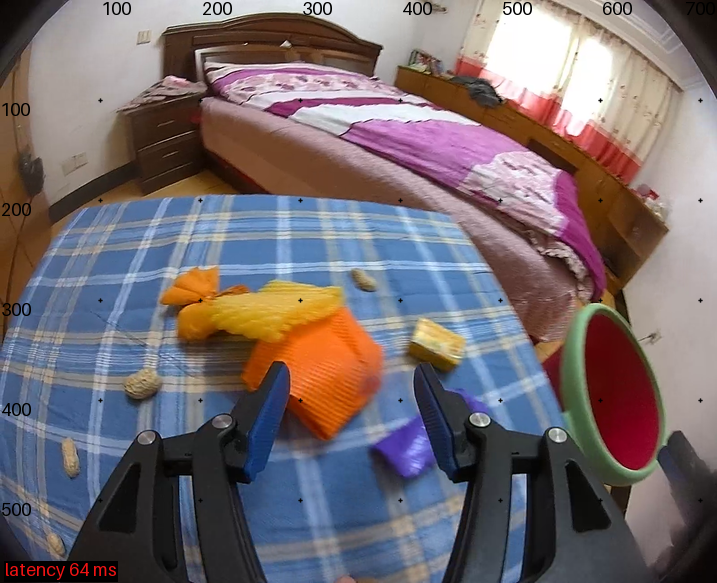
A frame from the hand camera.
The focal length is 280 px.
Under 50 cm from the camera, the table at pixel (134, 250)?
yes

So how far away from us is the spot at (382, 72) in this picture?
~231.5 cm

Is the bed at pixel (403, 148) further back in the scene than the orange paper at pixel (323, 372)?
yes

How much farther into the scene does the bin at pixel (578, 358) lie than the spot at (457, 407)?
~12.5 cm

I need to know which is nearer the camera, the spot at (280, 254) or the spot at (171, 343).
the spot at (171, 343)

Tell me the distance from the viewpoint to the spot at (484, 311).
~25.9 cm

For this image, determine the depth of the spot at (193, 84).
~100.3 cm

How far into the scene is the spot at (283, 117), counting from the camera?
~89.5 cm

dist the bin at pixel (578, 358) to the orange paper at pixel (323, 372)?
~25.5 cm

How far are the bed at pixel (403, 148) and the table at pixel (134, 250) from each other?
~74.5 cm

